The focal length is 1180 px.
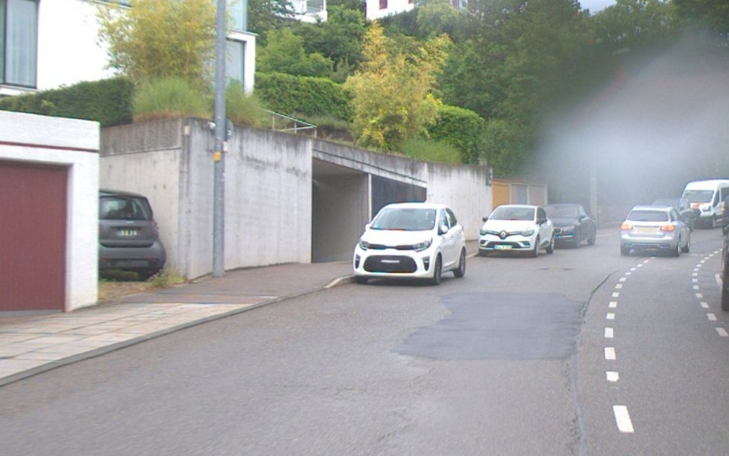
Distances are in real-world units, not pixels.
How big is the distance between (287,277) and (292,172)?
4846mm

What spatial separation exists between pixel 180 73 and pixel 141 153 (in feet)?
12.0

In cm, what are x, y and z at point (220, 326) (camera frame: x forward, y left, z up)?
(1515, 178, -117)

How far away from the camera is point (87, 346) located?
1282 centimetres

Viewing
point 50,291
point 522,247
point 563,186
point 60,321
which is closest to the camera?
point 60,321

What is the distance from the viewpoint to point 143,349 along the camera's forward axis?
1284 cm

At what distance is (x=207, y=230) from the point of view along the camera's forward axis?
2243cm

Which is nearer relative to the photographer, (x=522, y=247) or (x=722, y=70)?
(x=722, y=70)

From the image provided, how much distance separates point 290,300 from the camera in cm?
1895

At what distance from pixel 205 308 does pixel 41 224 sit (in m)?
2.64

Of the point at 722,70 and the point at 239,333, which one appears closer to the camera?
the point at 239,333

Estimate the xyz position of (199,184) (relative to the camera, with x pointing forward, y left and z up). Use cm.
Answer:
(2207, 298, 76)

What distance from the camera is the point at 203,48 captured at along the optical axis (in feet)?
83.5

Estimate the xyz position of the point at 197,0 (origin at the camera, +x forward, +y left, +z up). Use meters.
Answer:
(27.14, 3.71, 4.87)

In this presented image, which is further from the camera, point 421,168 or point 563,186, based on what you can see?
point 563,186

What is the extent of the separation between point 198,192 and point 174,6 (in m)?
5.96

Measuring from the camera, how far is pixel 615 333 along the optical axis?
47.9 feet

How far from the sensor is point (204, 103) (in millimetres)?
26702

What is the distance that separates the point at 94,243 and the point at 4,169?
5.60ft

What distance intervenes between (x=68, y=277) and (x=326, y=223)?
54.1 ft

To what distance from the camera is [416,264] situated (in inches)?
870

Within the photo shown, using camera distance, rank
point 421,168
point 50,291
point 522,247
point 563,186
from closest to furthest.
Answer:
point 50,291 → point 522,247 → point 421,168 → point 563,186

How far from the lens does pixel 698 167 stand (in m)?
69.7
